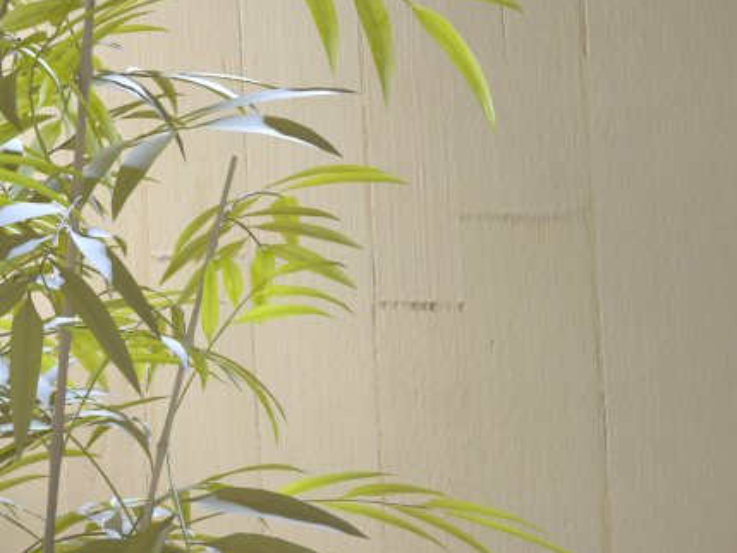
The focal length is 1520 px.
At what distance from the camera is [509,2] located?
91cm

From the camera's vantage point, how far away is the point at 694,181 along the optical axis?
48.3 inches

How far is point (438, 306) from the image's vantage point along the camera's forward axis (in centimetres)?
143

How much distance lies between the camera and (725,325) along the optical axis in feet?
3.99

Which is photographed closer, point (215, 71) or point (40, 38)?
point (40, 38)

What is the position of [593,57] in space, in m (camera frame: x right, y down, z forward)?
(0.19, -0.19, 1.29)

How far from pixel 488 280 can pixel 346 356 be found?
0.20 m

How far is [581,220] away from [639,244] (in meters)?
0.06

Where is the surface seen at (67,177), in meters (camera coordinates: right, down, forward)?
(-0.22, -0.07, 1.09)

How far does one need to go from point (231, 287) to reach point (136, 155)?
252 millimetres

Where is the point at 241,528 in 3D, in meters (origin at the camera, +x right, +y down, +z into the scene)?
(-0.14, 0.27, 1.65)

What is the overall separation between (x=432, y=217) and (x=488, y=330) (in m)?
0.12

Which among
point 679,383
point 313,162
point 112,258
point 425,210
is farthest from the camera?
point 313,162

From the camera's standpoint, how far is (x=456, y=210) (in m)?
1.40

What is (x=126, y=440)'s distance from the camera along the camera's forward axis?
5.86 feet

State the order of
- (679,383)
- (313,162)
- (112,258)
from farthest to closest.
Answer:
(313,162) > (679,383) > (112,258)

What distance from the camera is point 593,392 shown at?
1.31 m

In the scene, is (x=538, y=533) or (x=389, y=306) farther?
(x=389, y=306)

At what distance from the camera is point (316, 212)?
116cm

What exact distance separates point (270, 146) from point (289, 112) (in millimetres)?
46

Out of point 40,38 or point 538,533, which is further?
point 538,533

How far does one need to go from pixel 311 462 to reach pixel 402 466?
0.42ft

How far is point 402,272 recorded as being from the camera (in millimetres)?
1457
